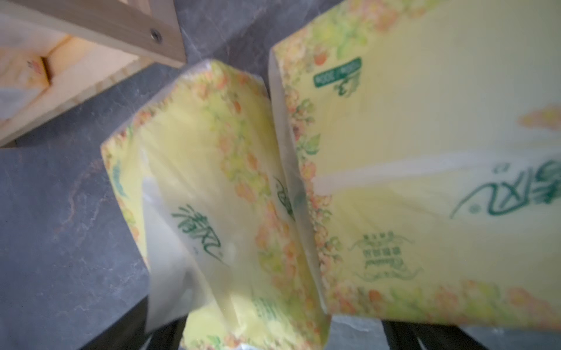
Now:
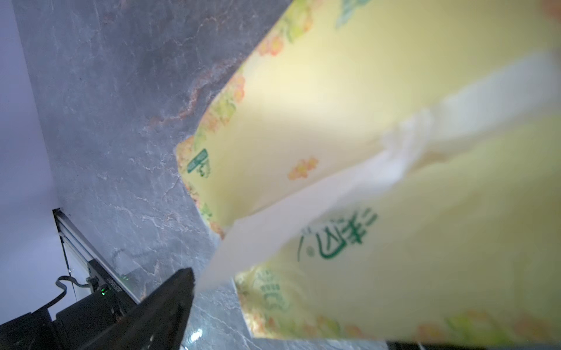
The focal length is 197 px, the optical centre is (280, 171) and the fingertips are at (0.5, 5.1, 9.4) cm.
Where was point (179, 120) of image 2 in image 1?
[70, 221]
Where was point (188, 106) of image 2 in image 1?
[71, 210]
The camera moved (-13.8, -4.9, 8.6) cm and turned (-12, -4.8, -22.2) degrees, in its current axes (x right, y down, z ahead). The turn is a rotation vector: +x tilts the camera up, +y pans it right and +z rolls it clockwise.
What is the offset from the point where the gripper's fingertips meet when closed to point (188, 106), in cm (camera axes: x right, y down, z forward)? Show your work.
Same point in image 1: (71, 210)
Lens distortion: small
With the camera's turn undone = (71, 210) rotated by (12, 4.8, 22.2) degrees = (107, 94)
Disparity in x = 107 - 188 = -81 px
Pixels from centre = 107 - 280 = -173 px
Depth = (focal length * move right - pixels from centre * move ahead) / disparity = (197 * (-13.8) - (-173) * 8.6) / (-81) = (-2718.6 - (-1487.8)) / (-81) = -1230.8 / (-81) = 15.2 cm
Right of the camera ~ -7.1 cm
Down from the camera ~ -4.7 cm
From the fingertips = (right, down, depth) - fingertips = (-7.1, -4.7, 15.2) - (0.5, 5.1, 9.4) = (-7.6, -9.8, 5.8) cm
Would the fingertips close on that exact spot? no
